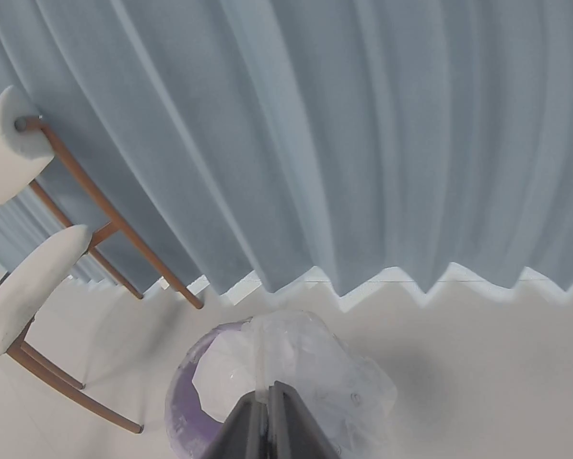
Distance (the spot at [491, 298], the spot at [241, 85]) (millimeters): 733
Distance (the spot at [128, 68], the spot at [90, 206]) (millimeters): 493
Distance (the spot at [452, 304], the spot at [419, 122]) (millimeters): 433
